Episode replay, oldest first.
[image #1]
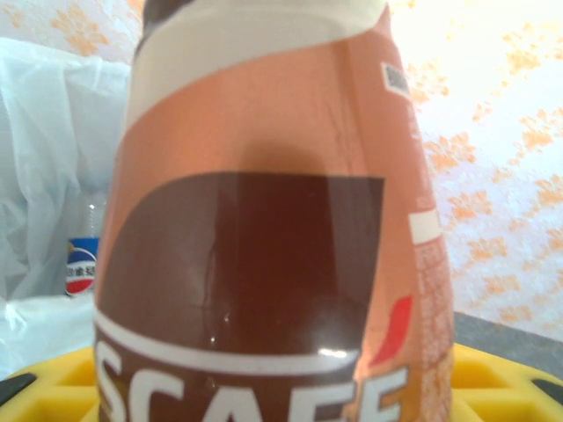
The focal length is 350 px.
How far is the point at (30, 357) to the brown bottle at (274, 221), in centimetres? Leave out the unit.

23.7

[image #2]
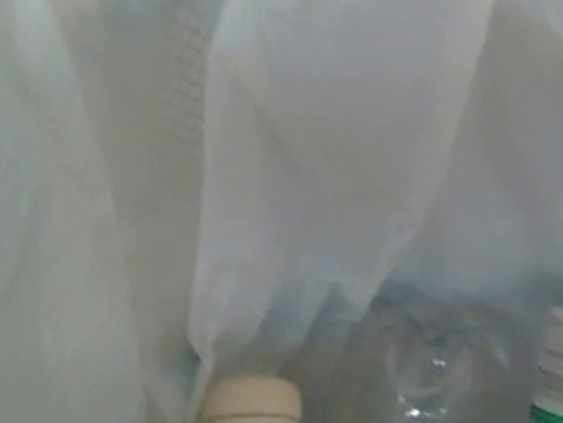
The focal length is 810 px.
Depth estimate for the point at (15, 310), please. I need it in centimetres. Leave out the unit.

16.8

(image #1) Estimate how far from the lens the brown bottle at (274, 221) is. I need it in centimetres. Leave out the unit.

4.8

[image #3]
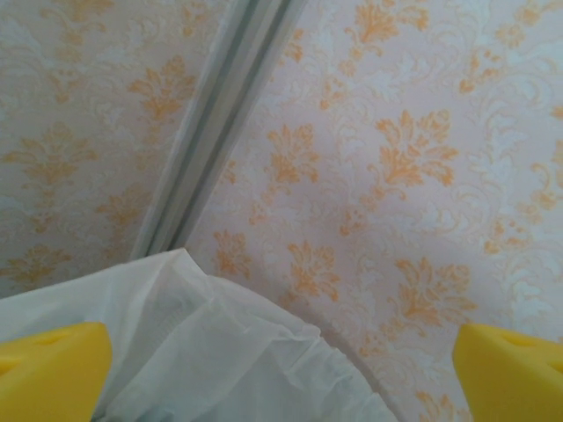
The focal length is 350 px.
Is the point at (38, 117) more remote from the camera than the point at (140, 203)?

No.

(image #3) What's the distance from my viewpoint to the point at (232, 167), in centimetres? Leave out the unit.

32.1

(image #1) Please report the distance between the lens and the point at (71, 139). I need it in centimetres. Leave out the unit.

36.4

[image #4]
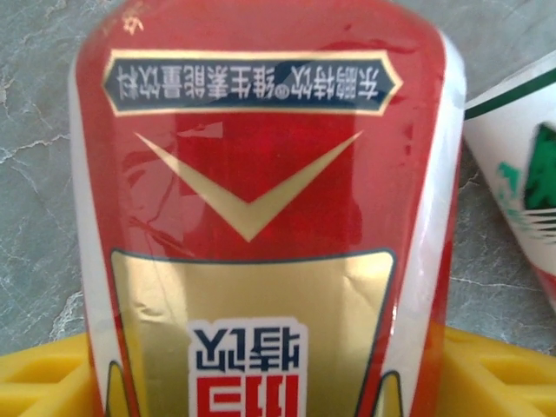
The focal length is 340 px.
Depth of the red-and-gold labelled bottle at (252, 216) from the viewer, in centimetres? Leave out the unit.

4.5

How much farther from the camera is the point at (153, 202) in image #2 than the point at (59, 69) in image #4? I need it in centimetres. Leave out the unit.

7.2

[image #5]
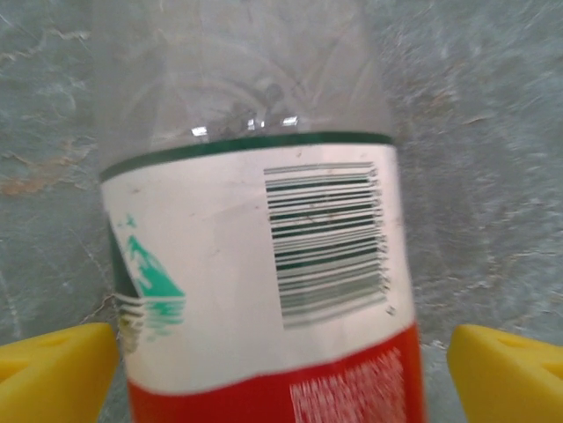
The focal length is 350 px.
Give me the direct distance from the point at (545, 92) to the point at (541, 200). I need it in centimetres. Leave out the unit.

3.9

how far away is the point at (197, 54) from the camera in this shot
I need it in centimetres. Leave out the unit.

11.4

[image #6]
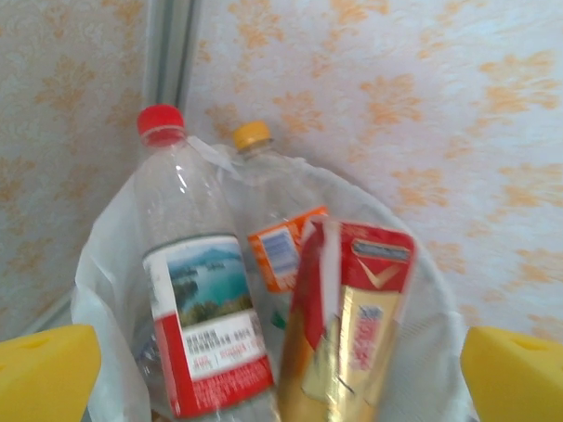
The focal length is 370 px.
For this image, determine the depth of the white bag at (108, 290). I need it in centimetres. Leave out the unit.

20.6

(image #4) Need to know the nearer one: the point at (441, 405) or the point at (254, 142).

point at (254, 142)

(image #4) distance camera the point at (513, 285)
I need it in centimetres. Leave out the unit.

10.4

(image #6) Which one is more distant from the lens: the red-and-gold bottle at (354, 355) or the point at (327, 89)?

point at (327, 89)

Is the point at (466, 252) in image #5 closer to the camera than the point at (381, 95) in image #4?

No.

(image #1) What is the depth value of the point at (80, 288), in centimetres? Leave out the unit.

38.6

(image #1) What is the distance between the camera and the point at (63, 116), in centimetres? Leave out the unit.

34.3

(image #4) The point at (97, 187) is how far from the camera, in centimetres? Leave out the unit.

4.7

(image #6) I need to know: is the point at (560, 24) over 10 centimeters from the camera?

Yes.

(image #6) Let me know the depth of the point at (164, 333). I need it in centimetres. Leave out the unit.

19.4

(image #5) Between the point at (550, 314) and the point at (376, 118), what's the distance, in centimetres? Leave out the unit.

9.2

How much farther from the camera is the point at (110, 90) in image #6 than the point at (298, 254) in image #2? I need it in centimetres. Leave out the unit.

12.1

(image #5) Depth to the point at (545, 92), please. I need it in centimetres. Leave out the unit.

12.4

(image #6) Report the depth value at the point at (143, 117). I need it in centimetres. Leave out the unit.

24.1

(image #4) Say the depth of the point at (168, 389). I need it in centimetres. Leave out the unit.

4.8

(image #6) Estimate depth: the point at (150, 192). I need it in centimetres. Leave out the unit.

22.3

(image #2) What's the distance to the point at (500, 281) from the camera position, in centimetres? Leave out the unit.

24.6

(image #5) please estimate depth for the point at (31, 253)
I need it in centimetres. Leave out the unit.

10.7

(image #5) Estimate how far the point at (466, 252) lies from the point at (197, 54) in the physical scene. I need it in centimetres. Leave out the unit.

11.3

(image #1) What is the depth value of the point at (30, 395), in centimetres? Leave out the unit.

5.8

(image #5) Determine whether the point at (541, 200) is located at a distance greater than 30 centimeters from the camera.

No.

